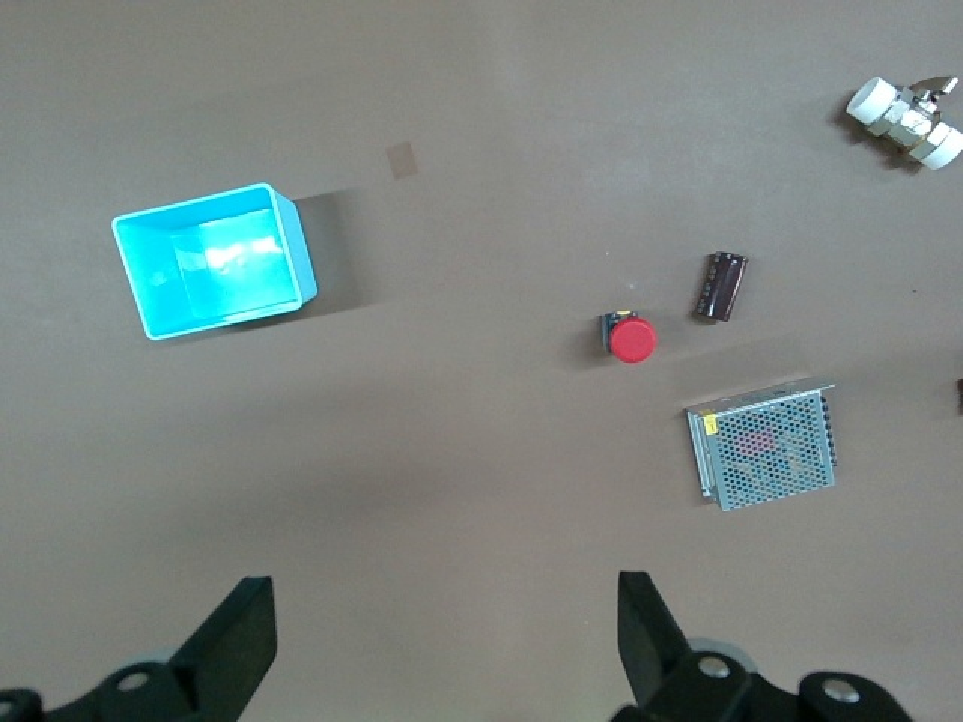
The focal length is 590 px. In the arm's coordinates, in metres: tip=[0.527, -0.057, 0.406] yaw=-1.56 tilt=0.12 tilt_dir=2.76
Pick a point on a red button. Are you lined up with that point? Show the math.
Red button: pixel (634, 339)
Where the gripper would land: (494, 348)
Offset right in the picture ≈ 0.120 m
Offset up in the picture ≈ 0.019 m
Picture right, in the arm's axes = (cos(yaw), sin(yaw)) = (cos(-1.56), sin(-1.56)) = (0.011, -1.000)
Picture up, in the arm's axes = (-sin(yaw), cos(yaw)) = (1.000, 0.011)
Move = offset right × picture right + offset up × picture up = 0.120 × (0.011, -1.000) + 0.019 × (1.000, 0.011) = (0.020, -0.120) m
New position = tip + move = (0.527, -0.057) + (0.020, -0.120) = (0.547, -0.177) m
Length of the move = √(0.020² + (-0.120)²) = 0.122 m
Lined up (within 0.02 m)? 0.122 ≥ 0.02, so no
